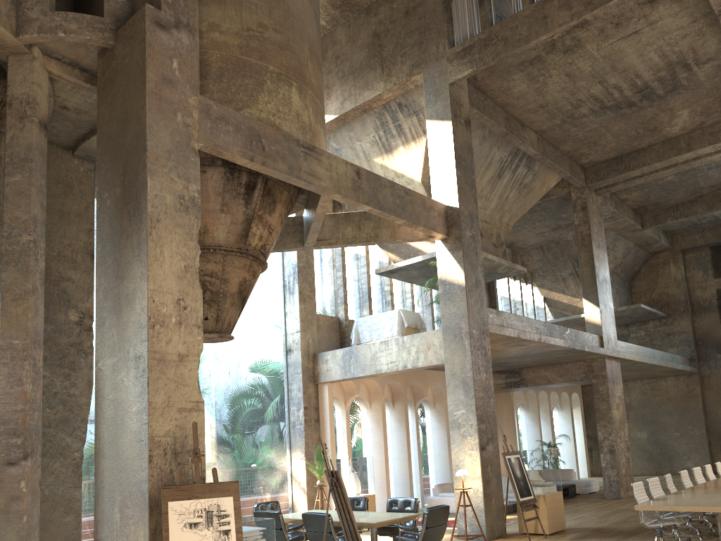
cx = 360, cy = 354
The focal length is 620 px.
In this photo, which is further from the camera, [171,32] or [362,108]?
[362,108]

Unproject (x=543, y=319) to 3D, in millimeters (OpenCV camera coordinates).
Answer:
(7330, -1388, 24727)

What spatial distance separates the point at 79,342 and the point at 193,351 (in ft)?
12.0

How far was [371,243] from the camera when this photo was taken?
39.7ft

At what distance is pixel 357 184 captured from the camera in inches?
397

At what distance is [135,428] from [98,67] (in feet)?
14.0

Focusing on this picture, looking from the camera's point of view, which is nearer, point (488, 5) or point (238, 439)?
point (488, 5)

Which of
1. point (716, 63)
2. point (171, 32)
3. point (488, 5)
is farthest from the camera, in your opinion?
point (716, 63)

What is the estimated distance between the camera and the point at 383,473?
15810 millimetres

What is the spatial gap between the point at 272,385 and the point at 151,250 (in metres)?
51.6

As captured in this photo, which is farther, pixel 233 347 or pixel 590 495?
pixel 233 347

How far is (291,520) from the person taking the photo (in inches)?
395

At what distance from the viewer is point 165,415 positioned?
5.95 m

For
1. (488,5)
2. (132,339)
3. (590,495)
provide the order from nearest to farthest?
1. (132,339)
2. (488,5)
3. (590,495)

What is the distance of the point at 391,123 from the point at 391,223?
3382 mm

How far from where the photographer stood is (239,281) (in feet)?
32.2

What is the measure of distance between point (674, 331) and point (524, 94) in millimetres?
14563

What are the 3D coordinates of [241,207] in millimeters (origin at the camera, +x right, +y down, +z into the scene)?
(-1816, -2232, 9414)

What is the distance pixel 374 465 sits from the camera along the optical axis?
1600 centimetres

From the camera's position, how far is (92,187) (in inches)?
373

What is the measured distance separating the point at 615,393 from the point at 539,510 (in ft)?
23.8

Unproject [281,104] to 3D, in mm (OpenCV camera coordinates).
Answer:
(-1169, -3681, 9131)

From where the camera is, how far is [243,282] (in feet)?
32.4
